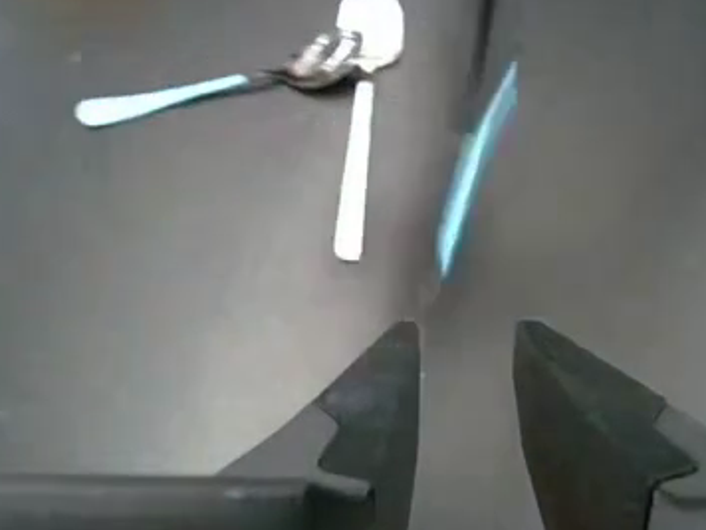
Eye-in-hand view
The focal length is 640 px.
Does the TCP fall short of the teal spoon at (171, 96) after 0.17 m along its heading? yes
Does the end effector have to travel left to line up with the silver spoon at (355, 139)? yes
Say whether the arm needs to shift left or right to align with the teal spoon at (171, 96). left
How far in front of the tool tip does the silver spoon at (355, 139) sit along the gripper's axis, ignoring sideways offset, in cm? 27.2 cm
